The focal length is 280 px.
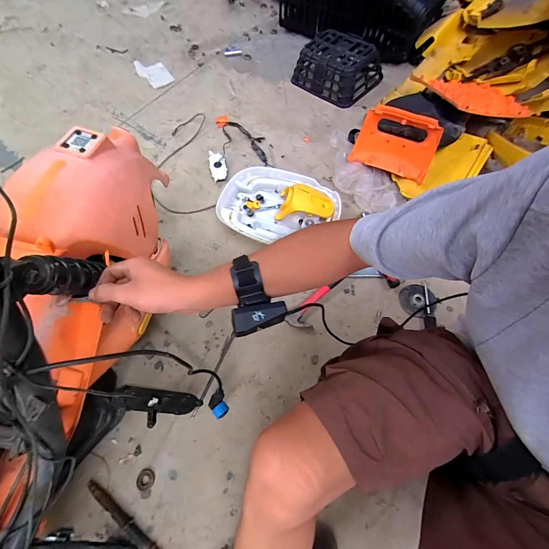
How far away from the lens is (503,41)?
3.729 feet

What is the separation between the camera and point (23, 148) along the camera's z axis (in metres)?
1.08

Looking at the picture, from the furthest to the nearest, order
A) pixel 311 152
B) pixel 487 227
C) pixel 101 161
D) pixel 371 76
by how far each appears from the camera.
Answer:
pixel 371 76 → pixel 311 152 → pixel 101 161 → pixel 487 227

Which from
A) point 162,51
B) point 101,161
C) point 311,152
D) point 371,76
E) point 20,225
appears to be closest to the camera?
point 20,225

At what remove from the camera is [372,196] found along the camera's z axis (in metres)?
0.88

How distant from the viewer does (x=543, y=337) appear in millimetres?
228

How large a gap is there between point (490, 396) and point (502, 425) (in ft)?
0.10

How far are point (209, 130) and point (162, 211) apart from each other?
16.52 inches

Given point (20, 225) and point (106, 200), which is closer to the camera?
point (20, 225)

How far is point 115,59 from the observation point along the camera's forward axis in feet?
4.49

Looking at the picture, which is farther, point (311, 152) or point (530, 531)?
point (311, 152)

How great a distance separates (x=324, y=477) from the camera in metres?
0.30

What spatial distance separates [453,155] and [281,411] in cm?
95.2

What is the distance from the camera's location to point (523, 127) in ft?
2.95

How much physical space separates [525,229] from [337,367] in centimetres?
27.1

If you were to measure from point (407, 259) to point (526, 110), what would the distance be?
3.182ft

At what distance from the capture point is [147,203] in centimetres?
51.5

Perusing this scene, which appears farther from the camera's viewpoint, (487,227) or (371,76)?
(371,76)

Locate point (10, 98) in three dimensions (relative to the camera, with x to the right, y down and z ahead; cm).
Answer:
(-115.8, -77.3, 121.9)

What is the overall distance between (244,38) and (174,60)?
0.39 metres

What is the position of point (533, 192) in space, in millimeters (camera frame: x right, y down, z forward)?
(176, -56, 189)

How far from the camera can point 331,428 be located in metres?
0.32

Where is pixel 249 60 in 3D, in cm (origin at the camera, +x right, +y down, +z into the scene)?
(-12.1, -101.3, 131.5)
